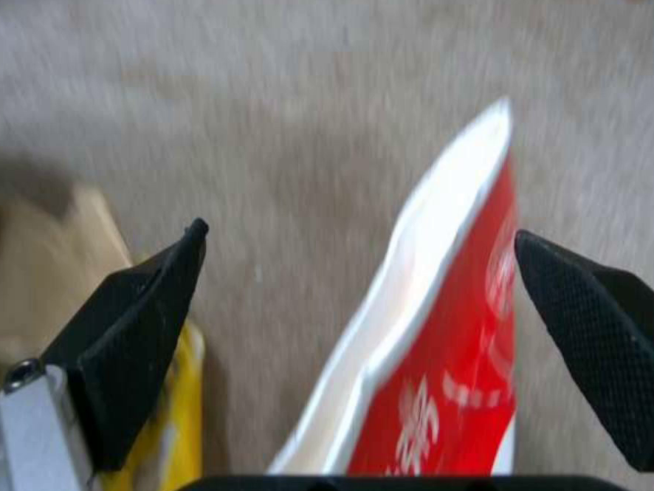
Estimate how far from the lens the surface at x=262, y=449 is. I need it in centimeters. Approximately 17.0 centimeters
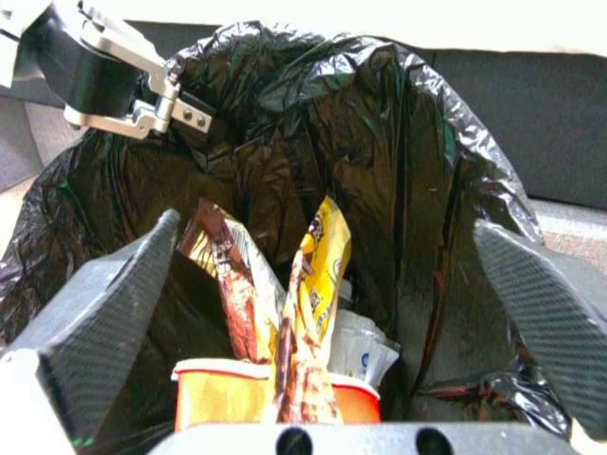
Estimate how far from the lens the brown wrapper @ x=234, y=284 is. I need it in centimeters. Approximately 23.9 centimeters
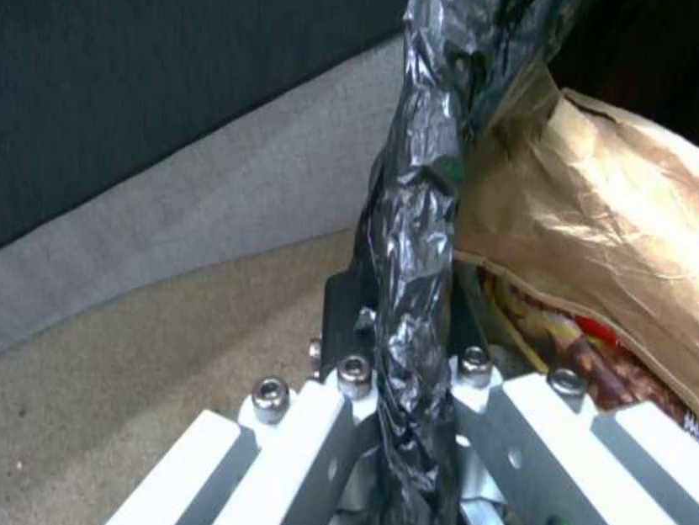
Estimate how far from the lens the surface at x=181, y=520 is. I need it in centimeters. Approximately 6.8 centimeters
